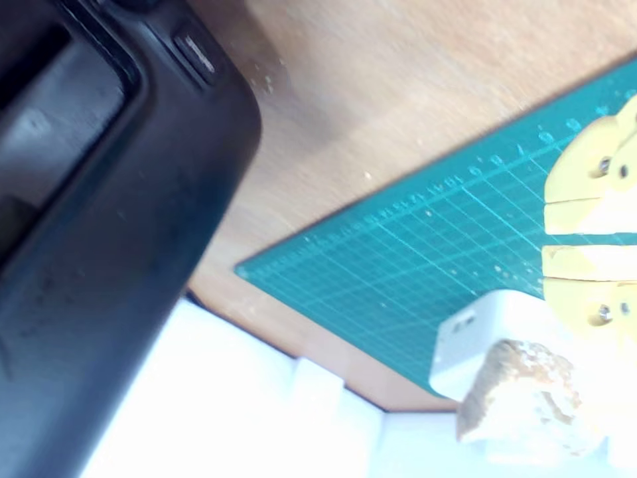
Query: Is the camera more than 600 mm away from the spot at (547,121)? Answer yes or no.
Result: No
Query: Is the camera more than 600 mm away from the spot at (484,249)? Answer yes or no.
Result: No
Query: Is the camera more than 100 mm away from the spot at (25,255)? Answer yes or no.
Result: Yes
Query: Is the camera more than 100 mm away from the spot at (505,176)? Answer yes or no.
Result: Yes
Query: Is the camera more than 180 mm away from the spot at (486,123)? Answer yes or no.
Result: Yes
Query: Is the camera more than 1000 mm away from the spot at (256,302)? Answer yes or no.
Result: No
